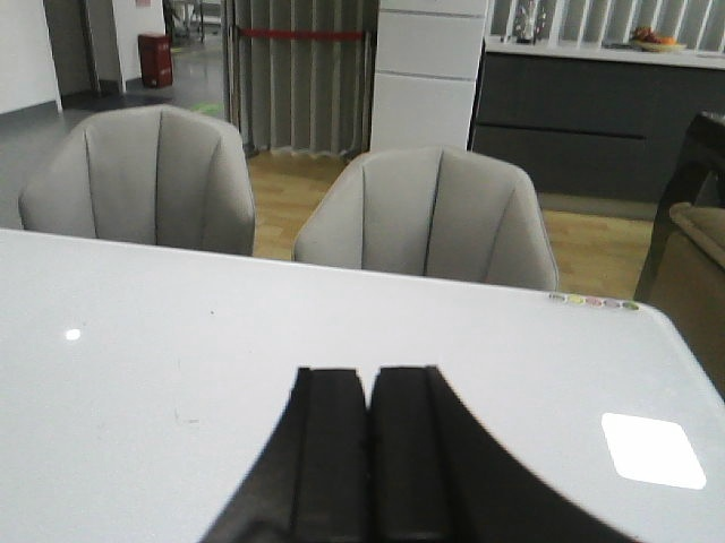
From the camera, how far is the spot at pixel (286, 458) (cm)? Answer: 8.3cm.
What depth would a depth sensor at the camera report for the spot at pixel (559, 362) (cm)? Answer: 75.7cm.
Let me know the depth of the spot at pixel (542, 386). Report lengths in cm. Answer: 70.9cm.
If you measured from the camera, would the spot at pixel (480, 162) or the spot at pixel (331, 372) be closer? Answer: The spot at pixel (331, 372).
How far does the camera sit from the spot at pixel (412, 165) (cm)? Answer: 105.5cm.
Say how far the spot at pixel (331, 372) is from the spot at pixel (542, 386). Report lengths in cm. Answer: 66.0cm.
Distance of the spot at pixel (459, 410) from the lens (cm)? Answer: 9.4cm.
